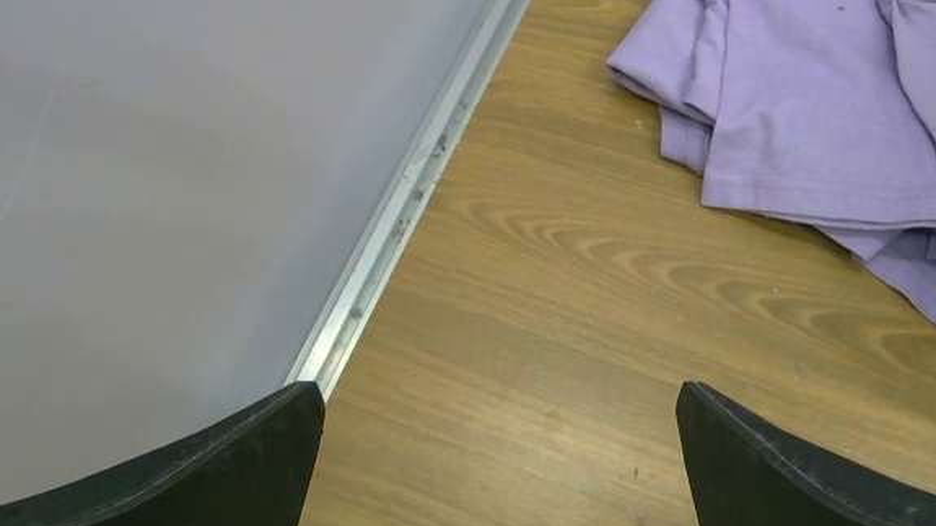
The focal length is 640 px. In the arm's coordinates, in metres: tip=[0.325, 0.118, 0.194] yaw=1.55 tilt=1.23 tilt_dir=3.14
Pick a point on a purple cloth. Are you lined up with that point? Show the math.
Purple cloth: at (844, 90)
Going straight down, the gripper lands at: (534, 483)
Offset right in the image ≈ 0.166 m
Offset up in the image ≈ 0.194 m
Image right, in the arm's axes = (cos(yaw), sin(yaw)) = (cos(1.55), sin(1.55)) = (0.021, 1.000)
Image up, in the arm's axes = (-sin(yaw), cos(yaw)) = (-1.000, 0.021)
Move = offset right * image right + offset up * image up = 0.166 * (0.021, 1.000) + 0.194 * (-1.000, 0.021) = (-0.191, 0.170) m
Goal = tip + move = (0.325, 0.118) + (-0.191, 0.170) = (0.134, 0.288) m
Length of the move = sqrt((-0.191)^2 + 0.170^2) = 0.256 m
Lined up (within 0.02 m)? 0.256 >= 0.02, so no
